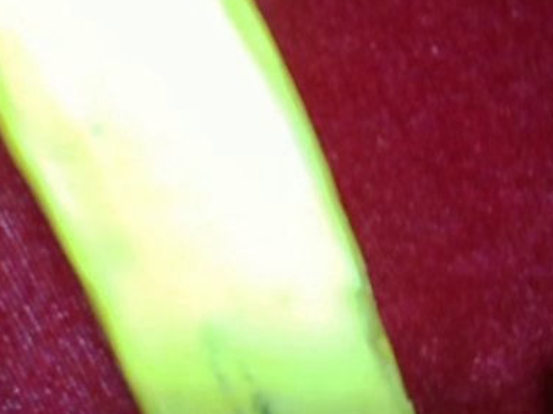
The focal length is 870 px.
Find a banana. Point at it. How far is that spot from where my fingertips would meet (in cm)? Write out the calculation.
Where the fingertips would meet: pixel (244, 408), depth ≈ 12.0 cm
Banana: pixel (136, 89), depth ≈ 8.9 cm
Ahead = object depth - fingertip depth = 8.9 - 12.0 = -3.1 cm
Right of the fingertips ≈ -1.2 cm
Down from the fingertips ≈ -4.0 cm
Total distance = sqrt(ahead^2 + right^2 + down^2) = sqrt((-3.1)^2 + (-1.2)^2 + (-4.0)^2) = 5.2 cm
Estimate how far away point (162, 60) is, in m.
0.089
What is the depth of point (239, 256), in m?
0.092
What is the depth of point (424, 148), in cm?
13.0
